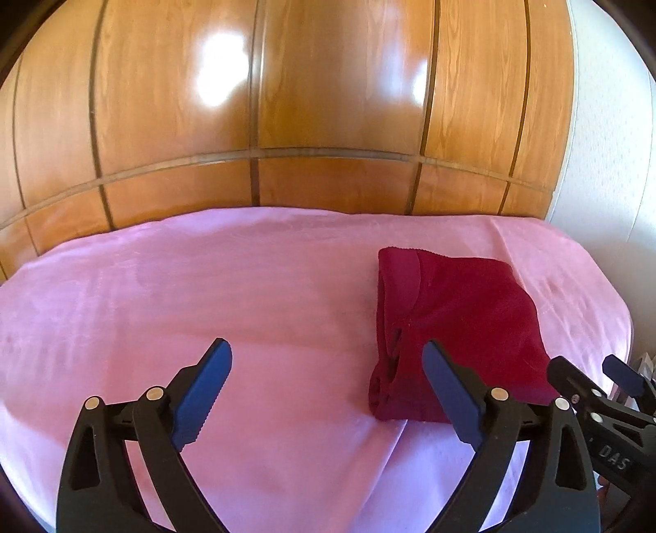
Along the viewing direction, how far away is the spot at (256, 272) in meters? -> I'd say 0.357 m.
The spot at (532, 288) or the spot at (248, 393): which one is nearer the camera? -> The closer one is the spot at (248, 393).
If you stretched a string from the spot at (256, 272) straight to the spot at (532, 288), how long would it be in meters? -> Around 0.496 m.
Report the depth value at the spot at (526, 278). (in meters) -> The camera is 0.389 m from the spot at (526, 278).
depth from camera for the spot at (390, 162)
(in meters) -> 0.537 m, roughly.
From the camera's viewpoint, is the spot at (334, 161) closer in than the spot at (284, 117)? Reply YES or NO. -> NO
